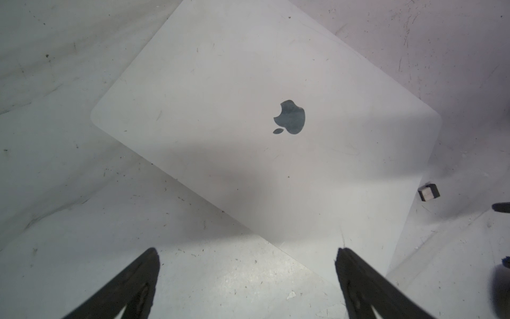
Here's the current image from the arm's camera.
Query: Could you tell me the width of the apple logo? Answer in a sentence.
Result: A gripper closing on the apple logo needs an opening of about 2.6 cm.
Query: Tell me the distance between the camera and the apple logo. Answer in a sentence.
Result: Along the camera's viewing axis, the apple logo is 17.8 cm out.
